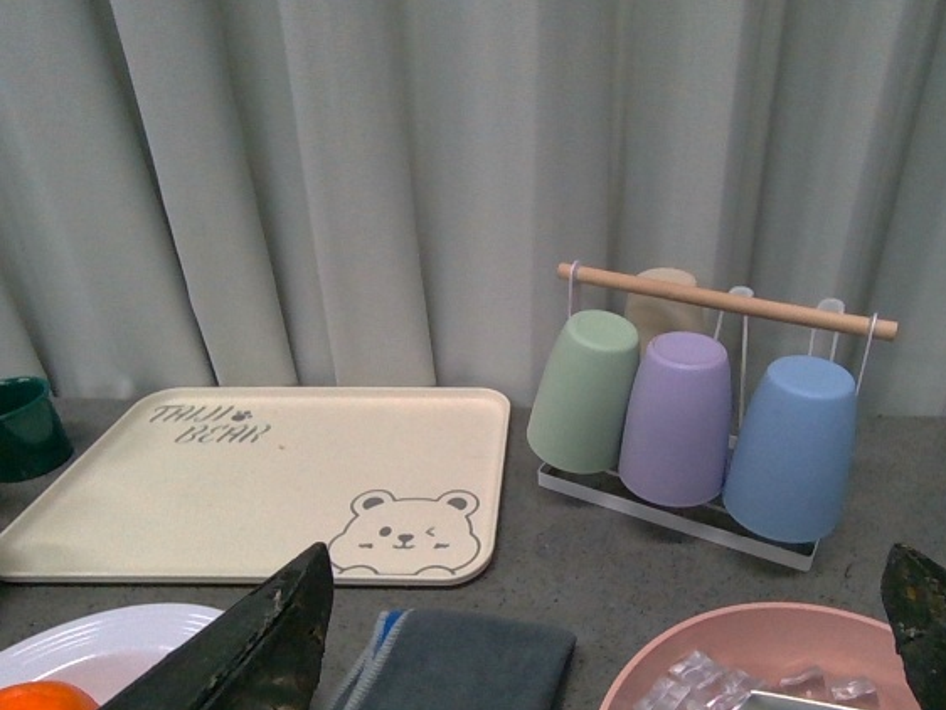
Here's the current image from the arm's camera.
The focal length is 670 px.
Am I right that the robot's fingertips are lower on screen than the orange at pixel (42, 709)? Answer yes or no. No.
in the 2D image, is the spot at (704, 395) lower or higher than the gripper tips The spot at (704, 395) is higher in the 2D image.
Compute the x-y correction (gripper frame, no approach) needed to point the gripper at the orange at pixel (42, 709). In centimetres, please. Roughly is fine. The gripper should go 26 centimetres to the left and 24 centimetres down.
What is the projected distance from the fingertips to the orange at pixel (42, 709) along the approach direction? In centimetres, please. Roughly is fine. 14 centimetres along the approach axis.
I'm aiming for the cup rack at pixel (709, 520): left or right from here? Easy: right.
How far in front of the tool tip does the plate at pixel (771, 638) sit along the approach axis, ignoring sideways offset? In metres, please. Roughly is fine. I'd say 0.15 metres.
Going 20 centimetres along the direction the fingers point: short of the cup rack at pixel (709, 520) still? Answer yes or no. yes
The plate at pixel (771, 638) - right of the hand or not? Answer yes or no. yes
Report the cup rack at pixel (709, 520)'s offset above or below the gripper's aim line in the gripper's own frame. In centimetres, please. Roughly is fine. The gripper should go 25 centimetres down.
